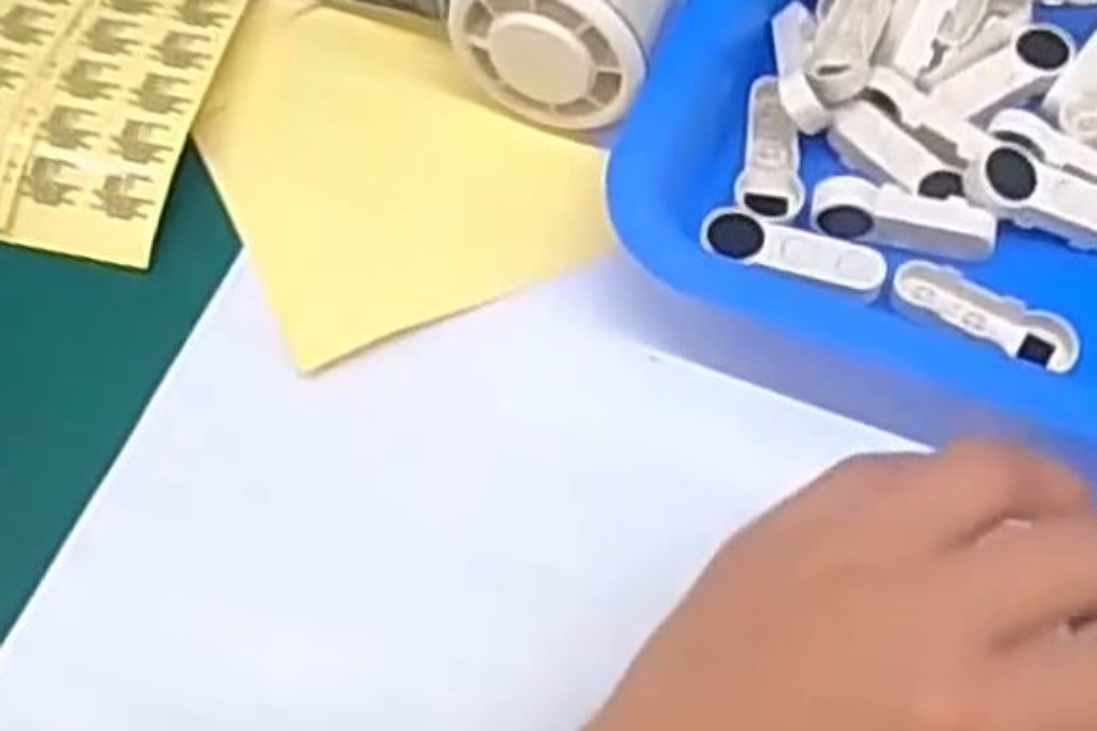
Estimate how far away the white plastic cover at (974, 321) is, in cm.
35.9
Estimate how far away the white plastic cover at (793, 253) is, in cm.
36.0
